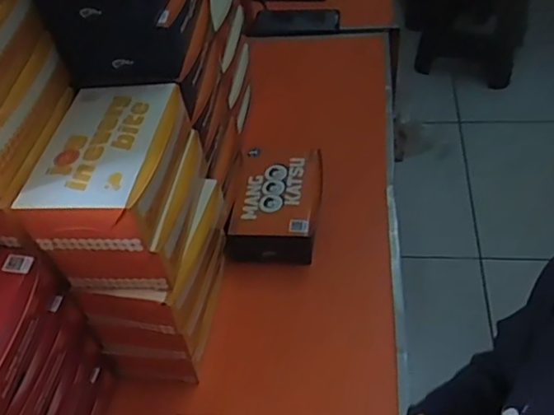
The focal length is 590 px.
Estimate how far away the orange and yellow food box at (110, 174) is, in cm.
57.7
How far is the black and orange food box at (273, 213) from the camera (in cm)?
84.7
